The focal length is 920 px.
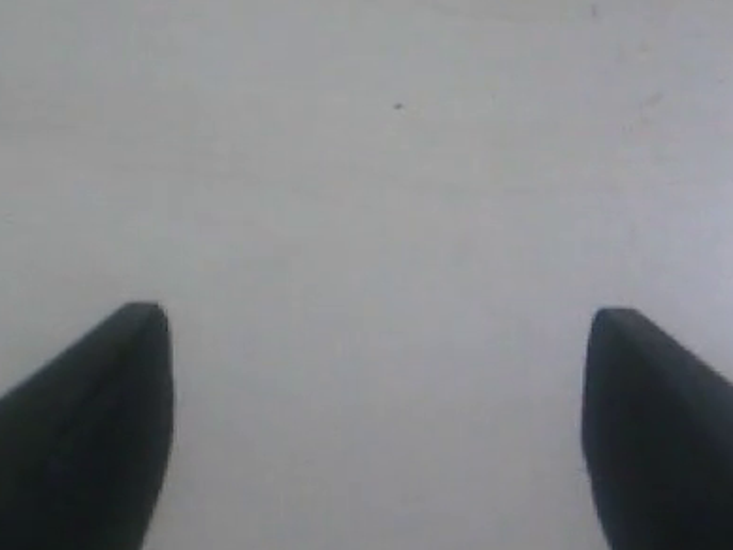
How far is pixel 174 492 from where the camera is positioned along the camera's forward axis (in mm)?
178

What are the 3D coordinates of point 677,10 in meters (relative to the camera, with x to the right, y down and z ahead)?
(0.086, -0.073, 0.247)

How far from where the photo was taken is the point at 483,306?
211 mm

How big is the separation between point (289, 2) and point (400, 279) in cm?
6.5

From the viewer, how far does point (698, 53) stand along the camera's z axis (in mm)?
249

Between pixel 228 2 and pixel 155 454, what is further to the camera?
pixel 228 2

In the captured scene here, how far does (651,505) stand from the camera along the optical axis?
0.345 feet

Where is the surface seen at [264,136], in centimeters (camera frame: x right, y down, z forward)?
(-2.1, -2.9, 19.2)

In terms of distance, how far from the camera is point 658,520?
0.337 feet

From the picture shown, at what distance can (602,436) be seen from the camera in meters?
0.121

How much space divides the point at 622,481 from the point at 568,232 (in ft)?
0.382

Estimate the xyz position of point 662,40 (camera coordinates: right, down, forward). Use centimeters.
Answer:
(8.0, -6.3, 24.3)

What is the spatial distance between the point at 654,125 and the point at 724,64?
0.034m

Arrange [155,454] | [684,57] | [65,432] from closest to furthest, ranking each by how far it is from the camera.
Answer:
[65,432] → [155,454] → [684,57]

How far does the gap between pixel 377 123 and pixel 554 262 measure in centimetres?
5.5

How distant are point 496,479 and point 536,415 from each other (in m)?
0.017

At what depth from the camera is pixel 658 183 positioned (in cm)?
23.8

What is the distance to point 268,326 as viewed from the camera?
18.9 cm

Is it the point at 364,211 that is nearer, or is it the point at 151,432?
the point at 151,432

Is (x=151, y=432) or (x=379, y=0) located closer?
(x=151, y=432)

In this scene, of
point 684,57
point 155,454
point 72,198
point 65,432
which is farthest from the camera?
point 684,57

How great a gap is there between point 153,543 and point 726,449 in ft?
0.389

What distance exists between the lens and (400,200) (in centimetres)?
20.4
